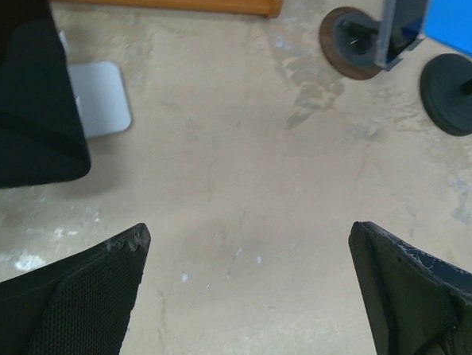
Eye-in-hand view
<question>How far do I shift left or right to line up with the round stand at (458,111)? Round it.</question>
<answer>Roughly 24 cm to the right for the round stand at (458,111).</answer>
<question>The round stand at (458,111) — how far ahead of the fingertips along the approach axis? Round it.</question>
<answer>About 27 cm, forward only.</answer>
